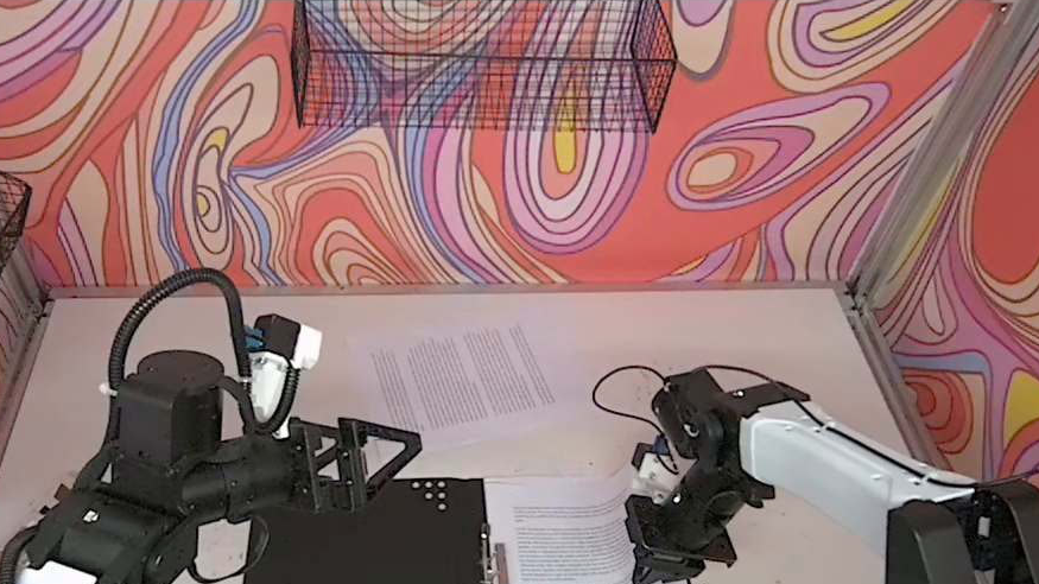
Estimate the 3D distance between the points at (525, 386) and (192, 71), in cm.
56.0
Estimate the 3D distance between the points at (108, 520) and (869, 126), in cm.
101.6
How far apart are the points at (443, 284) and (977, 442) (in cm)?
70.8
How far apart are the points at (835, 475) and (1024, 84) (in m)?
0.659
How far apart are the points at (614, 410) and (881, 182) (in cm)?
57.0
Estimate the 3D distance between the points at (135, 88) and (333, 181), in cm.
26.3
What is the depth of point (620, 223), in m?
1.209
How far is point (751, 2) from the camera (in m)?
0.983
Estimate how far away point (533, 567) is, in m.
0.958
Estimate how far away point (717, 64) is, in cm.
103.1
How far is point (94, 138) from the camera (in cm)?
108.5
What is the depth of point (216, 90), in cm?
104.4
